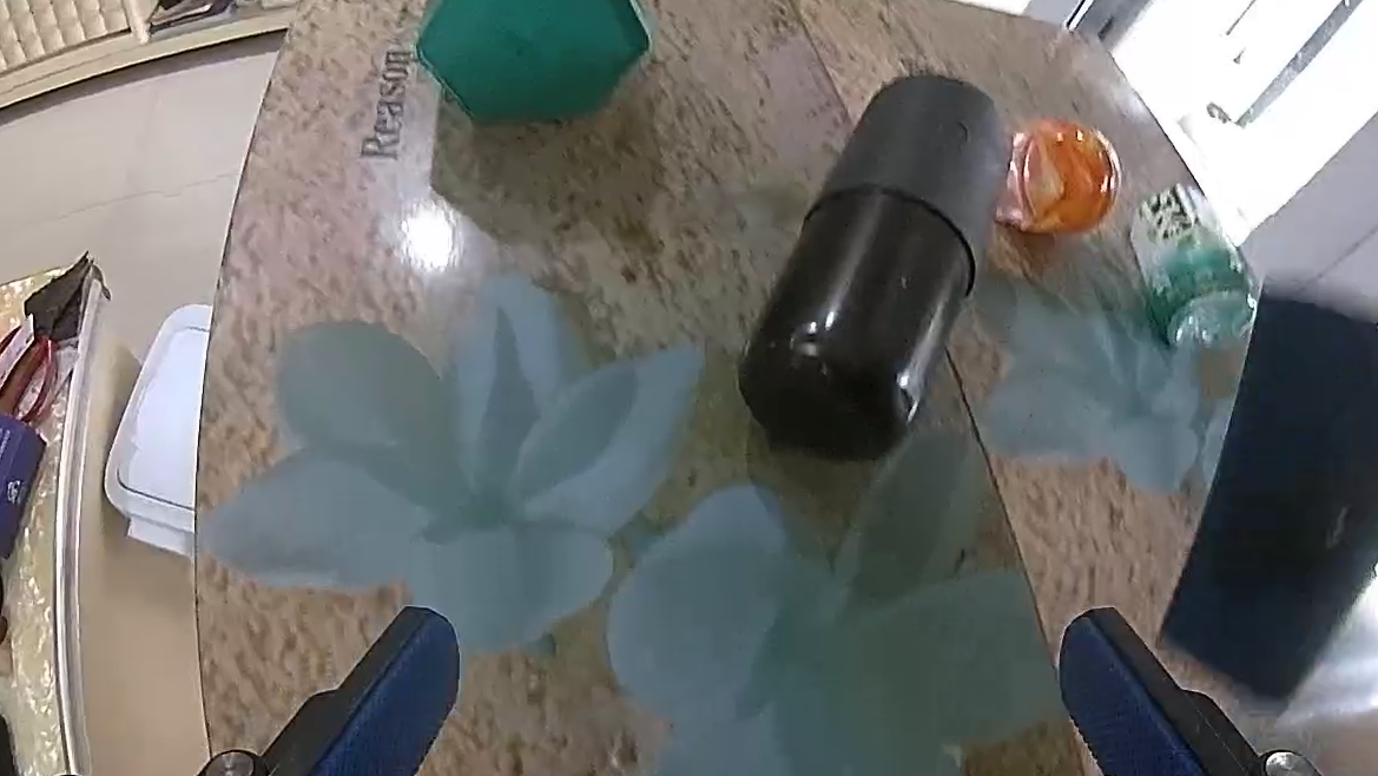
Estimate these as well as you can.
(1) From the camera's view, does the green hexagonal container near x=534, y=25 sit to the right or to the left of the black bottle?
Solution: left
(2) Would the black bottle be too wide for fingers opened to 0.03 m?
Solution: yes
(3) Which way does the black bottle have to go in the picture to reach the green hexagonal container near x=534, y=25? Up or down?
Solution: up
